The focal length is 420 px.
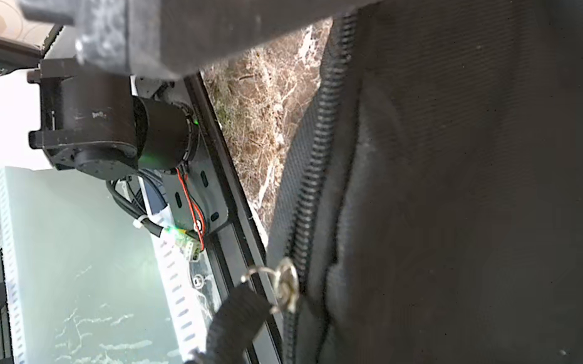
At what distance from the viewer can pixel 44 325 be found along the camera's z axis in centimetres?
55.5

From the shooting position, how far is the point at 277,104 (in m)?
0.362

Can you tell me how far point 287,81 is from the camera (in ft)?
1.172

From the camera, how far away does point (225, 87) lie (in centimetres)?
39.5

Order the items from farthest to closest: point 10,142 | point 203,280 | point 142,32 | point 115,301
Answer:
point 115,301
point 203,280
point 10,142
point 142,32

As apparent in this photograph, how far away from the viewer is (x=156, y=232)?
1.321 feet

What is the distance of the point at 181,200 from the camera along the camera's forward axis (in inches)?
16.02

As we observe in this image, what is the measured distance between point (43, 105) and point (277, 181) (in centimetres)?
19.3

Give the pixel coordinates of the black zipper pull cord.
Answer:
(235, 319)

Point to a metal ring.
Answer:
[285,283]

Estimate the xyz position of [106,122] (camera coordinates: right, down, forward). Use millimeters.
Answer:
(-140, -42, 297)

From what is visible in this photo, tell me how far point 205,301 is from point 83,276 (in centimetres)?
21.7

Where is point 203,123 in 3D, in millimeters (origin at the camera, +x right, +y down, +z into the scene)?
(-88, -54, 400)

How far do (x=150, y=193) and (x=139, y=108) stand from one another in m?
0.118

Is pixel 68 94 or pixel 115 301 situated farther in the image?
pixel 115 301

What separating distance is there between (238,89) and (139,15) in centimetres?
32.5

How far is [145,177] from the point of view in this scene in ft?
1.485

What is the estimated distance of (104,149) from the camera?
0.303 meters

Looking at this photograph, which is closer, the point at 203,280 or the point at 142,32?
the point at 142,32
